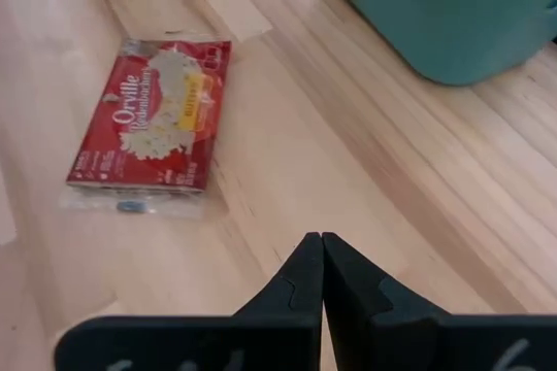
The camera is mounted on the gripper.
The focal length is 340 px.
Input: What two moves in the plane perpendicular to the gripper's axis would put the TCP in line with the bag seen at column 156, row 113? Round it. Reply in plain English.
Output: The offset is 5 inches left and 1 inch up.
